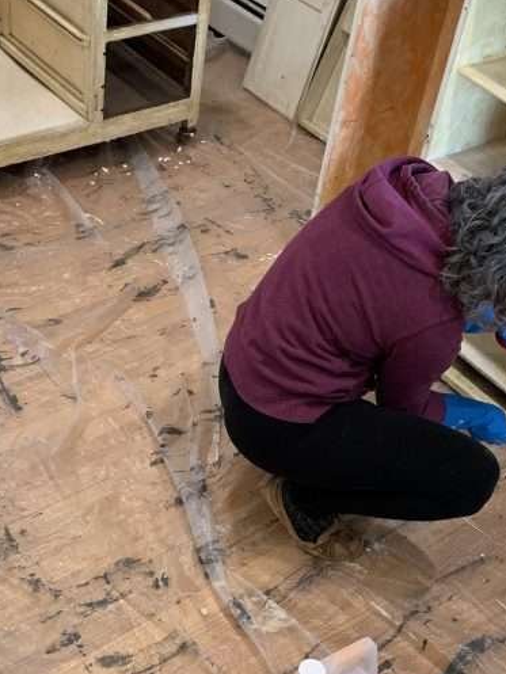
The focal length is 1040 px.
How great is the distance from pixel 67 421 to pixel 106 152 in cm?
116

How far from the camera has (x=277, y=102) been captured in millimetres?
3481

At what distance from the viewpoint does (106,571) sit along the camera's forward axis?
77.2 inches

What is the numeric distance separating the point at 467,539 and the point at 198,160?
59.5 inches

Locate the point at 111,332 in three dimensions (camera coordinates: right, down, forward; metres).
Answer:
(-0.34, -0.01, 2.50)

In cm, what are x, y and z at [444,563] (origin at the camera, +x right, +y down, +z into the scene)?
(39, 47, 212)

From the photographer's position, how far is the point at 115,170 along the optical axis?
307 cm

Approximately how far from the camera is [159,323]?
2.55m

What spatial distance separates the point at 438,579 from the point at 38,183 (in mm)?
1603

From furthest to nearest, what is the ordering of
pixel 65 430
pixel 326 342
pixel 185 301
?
pixel 185 301 > pixel 65 430 > pixel 326 342

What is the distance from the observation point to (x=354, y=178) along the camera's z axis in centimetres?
272

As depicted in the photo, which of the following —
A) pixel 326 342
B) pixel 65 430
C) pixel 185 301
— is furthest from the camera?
pixel 185 301

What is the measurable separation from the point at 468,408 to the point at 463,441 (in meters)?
0.21

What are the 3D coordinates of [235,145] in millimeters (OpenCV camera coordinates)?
(-57, -594, 3284)

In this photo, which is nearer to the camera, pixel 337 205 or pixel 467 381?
pixel 337 205

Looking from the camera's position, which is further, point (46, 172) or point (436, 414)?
point (46, 172)

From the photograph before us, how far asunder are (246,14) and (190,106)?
747mm

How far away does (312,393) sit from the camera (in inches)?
75.0

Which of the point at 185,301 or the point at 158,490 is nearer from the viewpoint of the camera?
the point at 158,490

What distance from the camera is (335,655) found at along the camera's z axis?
1.63m

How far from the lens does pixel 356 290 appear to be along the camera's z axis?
179 centimetres

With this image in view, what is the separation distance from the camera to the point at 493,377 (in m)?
2.48

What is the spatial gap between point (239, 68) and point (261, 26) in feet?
0.54
